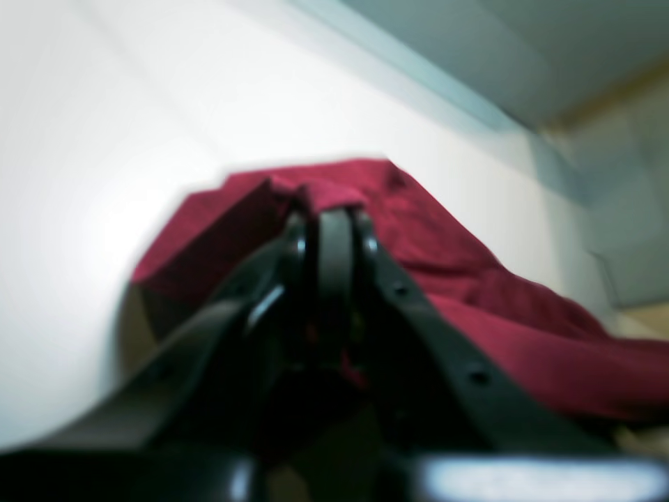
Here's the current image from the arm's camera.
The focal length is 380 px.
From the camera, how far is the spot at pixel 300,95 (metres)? around 0.417 m
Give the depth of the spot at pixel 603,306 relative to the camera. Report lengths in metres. around 0.653 m
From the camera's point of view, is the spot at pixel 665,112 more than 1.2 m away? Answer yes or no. no
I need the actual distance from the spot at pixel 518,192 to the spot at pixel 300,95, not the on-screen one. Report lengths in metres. around 0.395 m
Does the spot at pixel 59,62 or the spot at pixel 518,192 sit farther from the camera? the spot at pixel 518,192
